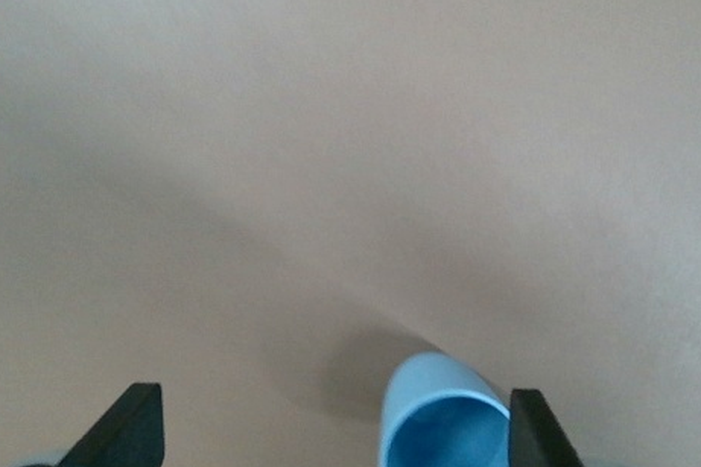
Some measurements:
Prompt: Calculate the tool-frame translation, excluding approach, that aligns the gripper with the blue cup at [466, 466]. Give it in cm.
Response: To line the gripper up with the blue cup at [466, 466] in its own frame, it should move 6.7 cm to the right and 12.1 cm down.

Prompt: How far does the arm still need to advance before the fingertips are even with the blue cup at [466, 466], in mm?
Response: 189 mm in the pointing direction.

